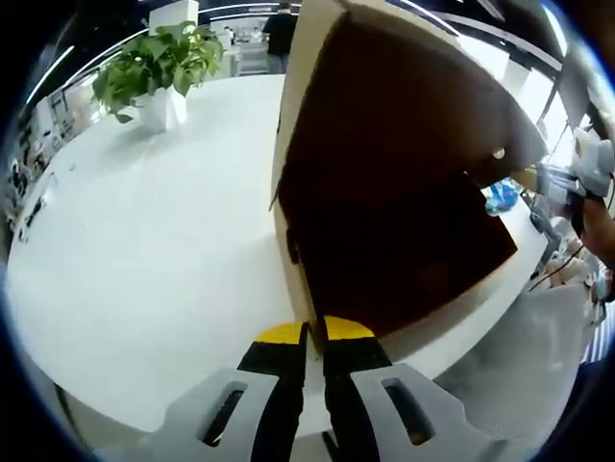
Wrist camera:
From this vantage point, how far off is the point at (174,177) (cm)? It's roughly 28.5 centimetres from the lens.
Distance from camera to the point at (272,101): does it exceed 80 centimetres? Nope.
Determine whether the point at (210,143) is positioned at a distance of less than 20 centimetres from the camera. Nope.
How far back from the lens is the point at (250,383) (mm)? It's about 51 millimetres away.
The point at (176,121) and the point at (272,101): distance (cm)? Best guess: 29.2 centimetres.
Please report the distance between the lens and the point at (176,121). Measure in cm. 39.2 centimetres or so.
